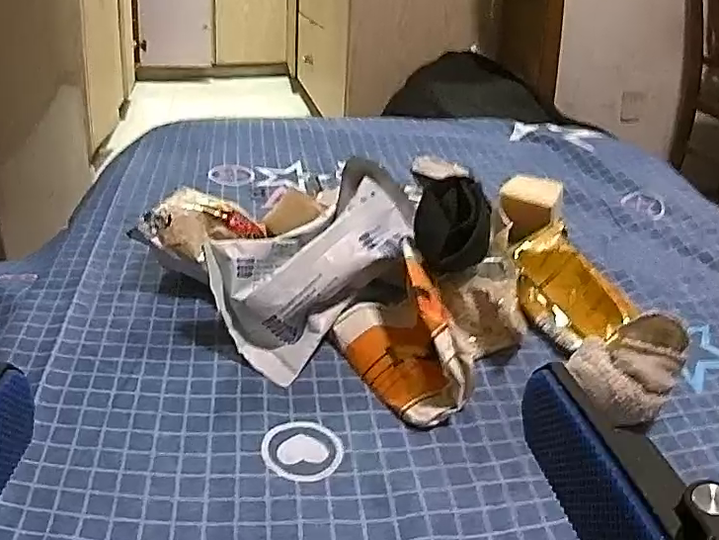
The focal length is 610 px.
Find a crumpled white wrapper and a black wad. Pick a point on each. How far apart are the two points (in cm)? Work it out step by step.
Crumpled white wrapper: pixel (298, 280), depth: about 31.8 cm
Black wad: pixel (453, 215), depth: about 31.5 cm
Difference across the image: about 9.0 cm
Depth difference = 31.8 - 31.5 = 0.3 cm
Distance = sqrt(difference across the image^2 + depth difference^2) = sqrt(9.0^2 + 0.3^2) = 9.0 cm
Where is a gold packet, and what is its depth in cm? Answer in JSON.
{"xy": [567, 291], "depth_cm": 32.7}
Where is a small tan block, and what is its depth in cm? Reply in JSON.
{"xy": [529, 196], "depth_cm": 41.3}
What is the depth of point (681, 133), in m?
1.67
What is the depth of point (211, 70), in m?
3.26
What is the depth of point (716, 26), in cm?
154.8
